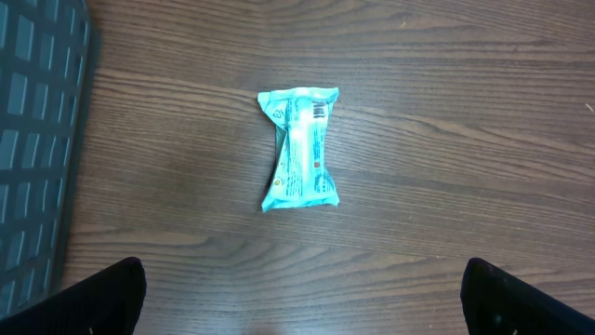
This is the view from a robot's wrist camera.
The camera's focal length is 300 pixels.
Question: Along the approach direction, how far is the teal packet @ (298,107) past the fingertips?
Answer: 22.9 centimeters

